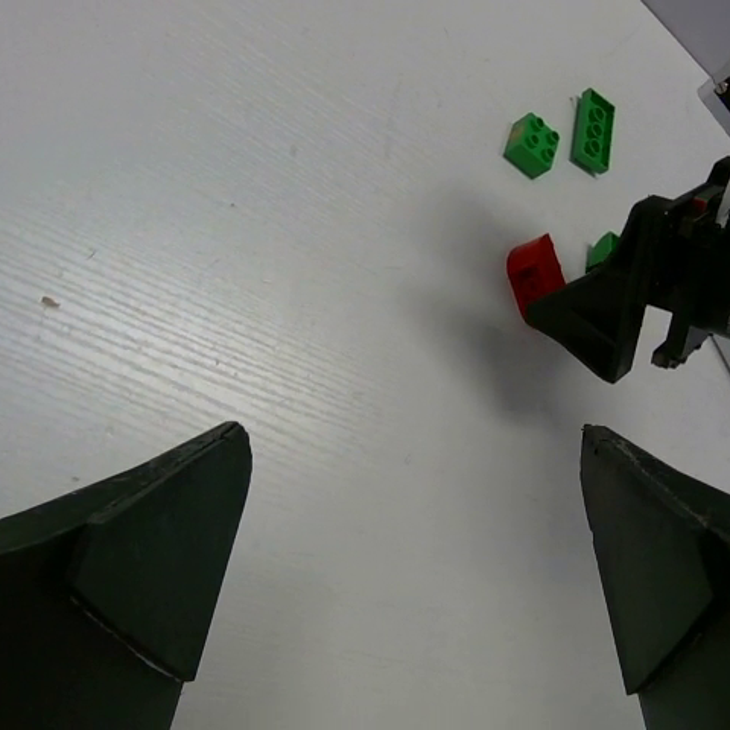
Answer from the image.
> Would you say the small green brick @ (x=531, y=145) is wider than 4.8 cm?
No
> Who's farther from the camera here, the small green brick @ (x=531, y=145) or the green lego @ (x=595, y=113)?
green lego
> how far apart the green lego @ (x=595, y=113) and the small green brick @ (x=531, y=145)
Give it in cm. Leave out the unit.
11
